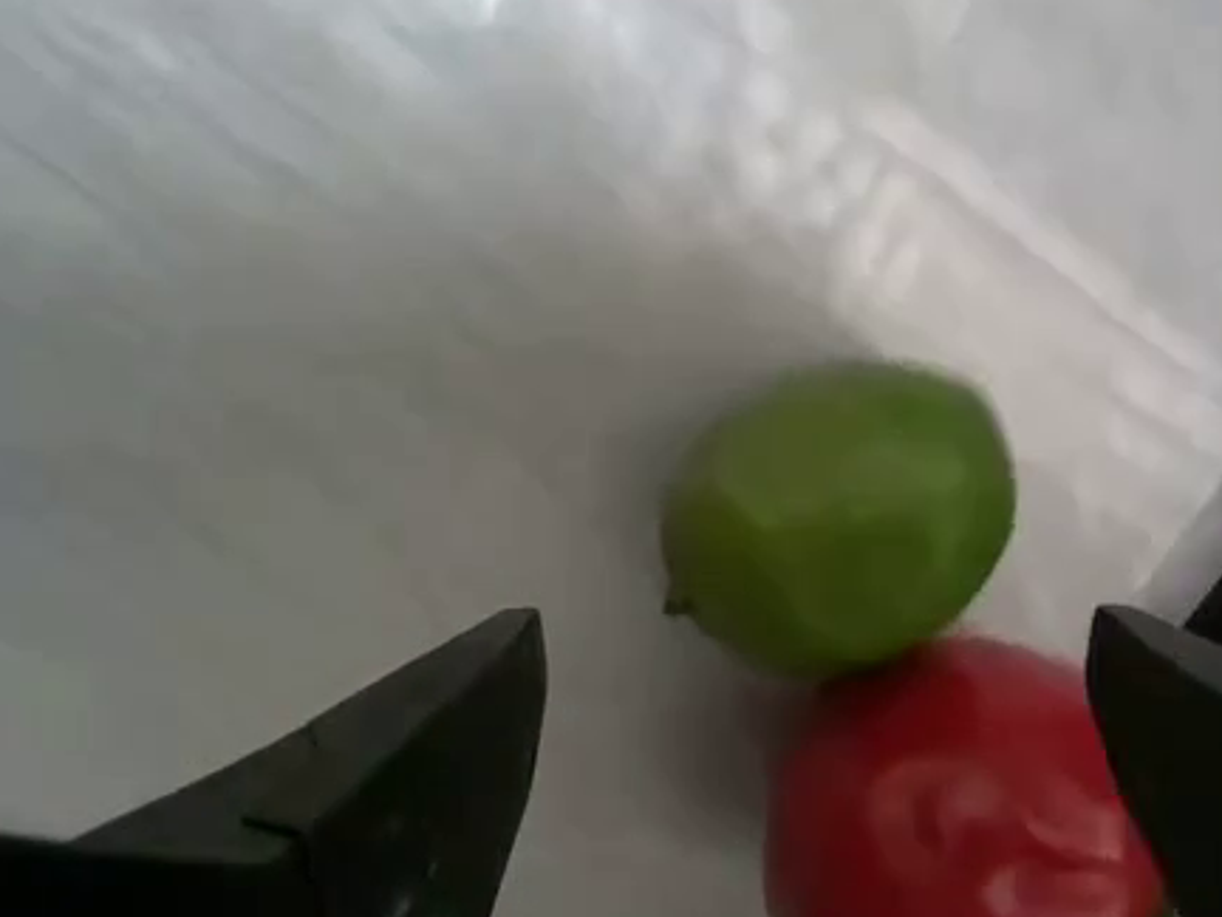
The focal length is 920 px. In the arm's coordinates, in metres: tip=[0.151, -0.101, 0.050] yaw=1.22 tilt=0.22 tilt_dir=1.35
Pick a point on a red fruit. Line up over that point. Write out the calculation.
Red fruit: at (966, 827)
Spot straight below the gripper: (766, 576)
Gap right in the image ≈ 0.023 m
Gap up in the image ≈ -0.031 m
Image right, in the arm's axes = (cos(yaw), sin(yaw)) = (cos(1.22), sin(1.22)) = (0.344, 0.939)
Image up, in the arm's axes = (-sin(yaw), cos(yaw)) = (-0.939, 0.344)
Move = gap right · image right + gap up · image up = 0.023 · (0.344, 0.939) + (-0.031) · (-0.939, 0.344) = (0.037, 0.011) m
Target = tip + move = (0.151, -0.101) + (0.037, 0.011) = (0.188, -0.090) m
Length of the move = √(0.037² + 0.011²) = 0.039 m
Lined up before moving (within 0.02 m)? 0.039 ≥ 0.02, so no
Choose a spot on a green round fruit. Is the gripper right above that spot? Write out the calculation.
Green round fruit: at (841, 519)
Spot straight below the gripper: (766, 576)
Gap right in the image ≈ 0.011 m
Gap up in the image ≈ 0.008 m
Image right, in the arm's axes = (cos(yaw), sin(yaw)) = (cos(1.22), sin(1.22)) = (0.344, 0.939)
Image up, in the arm's axes = (-sin(yaw), cos(yaw)) = (-0.939, 0.344)
Move = gap right · image right + gap up · image up = 0.011 · (0.344, 0.939) + 0.008 · (-0.939, 0.344) = (-0.004, 0.013) m
Target = tip + move = (0.151, -0.101) + (-0.004, 0.013) = (0.147, -0.088) m
Length of the move = √((-0.004)² + 0.013²) = 0.014 m
Lined up (within 0.02 m)? 0.014 < 0.02, so yes
